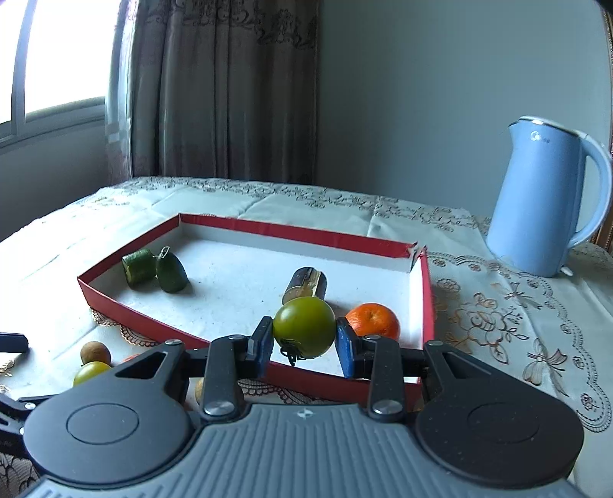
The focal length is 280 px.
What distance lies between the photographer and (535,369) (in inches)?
6.96

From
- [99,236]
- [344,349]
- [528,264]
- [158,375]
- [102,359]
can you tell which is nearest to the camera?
[158,375]

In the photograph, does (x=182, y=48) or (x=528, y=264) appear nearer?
(x=528, y=264)

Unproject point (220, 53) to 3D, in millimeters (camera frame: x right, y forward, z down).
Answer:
(-284, 774, -690)

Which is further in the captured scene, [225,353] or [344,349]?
[344,349]

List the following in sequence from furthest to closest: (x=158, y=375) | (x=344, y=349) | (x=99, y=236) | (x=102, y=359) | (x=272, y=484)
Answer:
(x=99, y=236)
(x=102, y=359)
(x=344, y=349)
(x=158, y=375)
(x=272, y=484)

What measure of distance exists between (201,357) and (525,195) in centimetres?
44.3

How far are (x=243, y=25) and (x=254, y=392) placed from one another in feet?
3.61

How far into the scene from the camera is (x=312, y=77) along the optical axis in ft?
3.74

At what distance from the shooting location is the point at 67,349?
0.587ft

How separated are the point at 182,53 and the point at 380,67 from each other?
2.492 feet

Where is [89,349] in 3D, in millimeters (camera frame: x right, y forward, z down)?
(-160, 162, 71)

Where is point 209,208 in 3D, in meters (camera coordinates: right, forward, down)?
(-0.164, 0.481, -0.081)

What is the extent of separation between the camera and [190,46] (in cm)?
69.4

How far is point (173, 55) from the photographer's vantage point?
0.65 meters

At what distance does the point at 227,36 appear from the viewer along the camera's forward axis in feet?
2.49

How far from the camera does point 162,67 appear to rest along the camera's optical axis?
0.66m

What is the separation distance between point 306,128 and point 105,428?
136.0 cm

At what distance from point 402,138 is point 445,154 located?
0.19m

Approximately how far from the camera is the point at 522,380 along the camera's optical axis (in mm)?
172

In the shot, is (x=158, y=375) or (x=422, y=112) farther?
(x=422, y=112)

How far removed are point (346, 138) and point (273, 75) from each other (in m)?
0.42

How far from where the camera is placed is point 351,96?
3.567 feet
